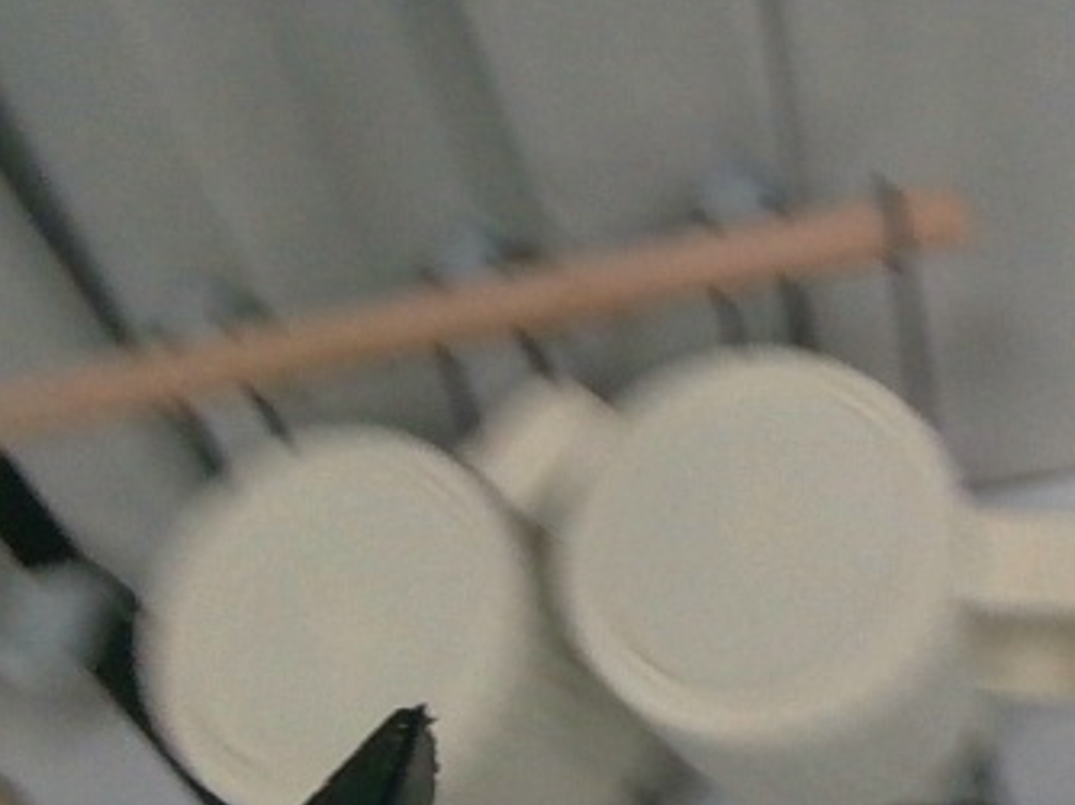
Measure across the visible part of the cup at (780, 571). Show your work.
True size ≈ 7.5 cm
Edge pixels: (675, 747), (888, 395)
Size in pixels = √((888 − 675)² + (747 − 395)²) = 411 px
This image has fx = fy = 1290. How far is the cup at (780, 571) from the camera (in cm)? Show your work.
Depth = focal length × true size / size in pixels = 1290 × 7.5 / 411 = 23.5 cm
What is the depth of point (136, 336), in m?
0.35
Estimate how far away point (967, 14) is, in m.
0.29
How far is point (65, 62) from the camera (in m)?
0.29
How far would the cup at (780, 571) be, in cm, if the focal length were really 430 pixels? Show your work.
Depth = focal length × true size / size in pixels = 430 × 7.5 / 411 = 7.8 cm
